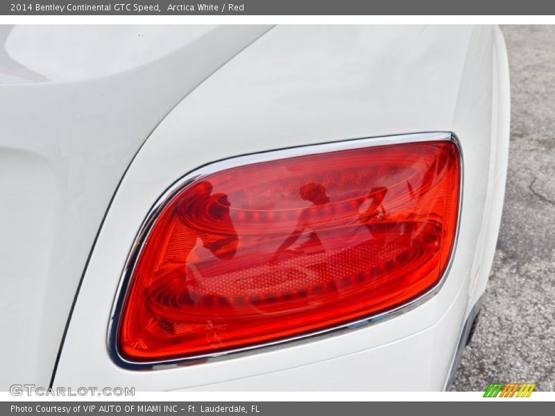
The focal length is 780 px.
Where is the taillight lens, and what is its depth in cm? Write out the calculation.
Location: (292, 249)
Opposite edges: (123, 310), (458, 188)
Apparent size = sqrt((458 - 123)^2 + (310 - 188)^2) = 357 px
Real size ≈ 39.3 cm
Distance = focal length * real size / apparent size = 780 * 39.3 / 357 = 85.9 cm
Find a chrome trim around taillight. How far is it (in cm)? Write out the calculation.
Location: (243, 162)
Opposite edges: (110, 315), (463, 162)
Apparent size = sqrt((463 - 110)^2 + (315 - 162)^2) = 385 px
Real size ≈ 41.7 cm
Distance = focal length * real size / apparent size = 780 * 41.7 / 385 = 84.5 cm
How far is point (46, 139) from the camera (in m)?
0.809
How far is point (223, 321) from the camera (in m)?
0.872
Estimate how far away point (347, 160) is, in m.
0.832
